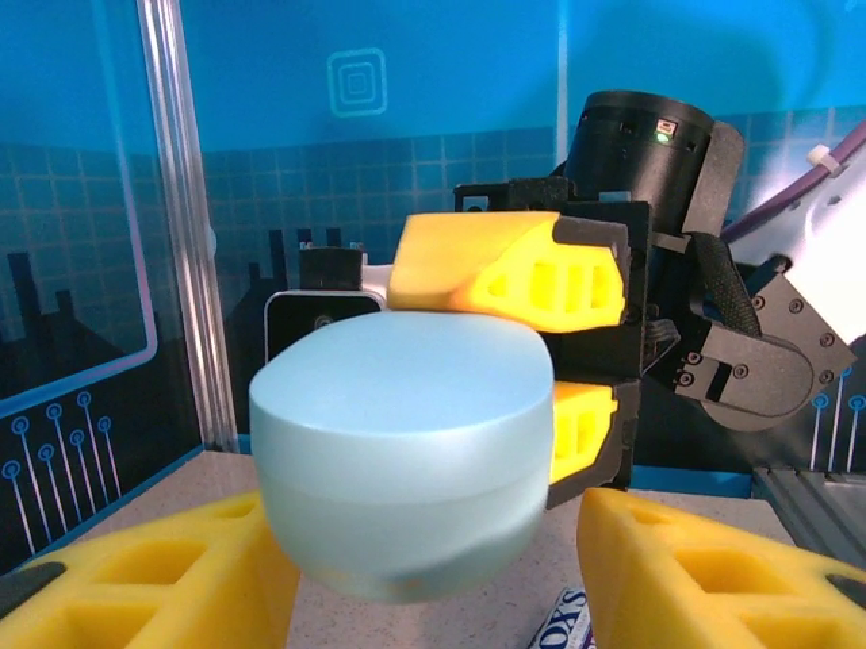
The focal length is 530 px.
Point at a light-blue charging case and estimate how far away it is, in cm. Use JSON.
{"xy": [401, 425], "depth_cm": 6.1}
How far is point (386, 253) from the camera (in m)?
0.68
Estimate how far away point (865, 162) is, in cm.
23.1
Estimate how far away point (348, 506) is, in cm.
6.2
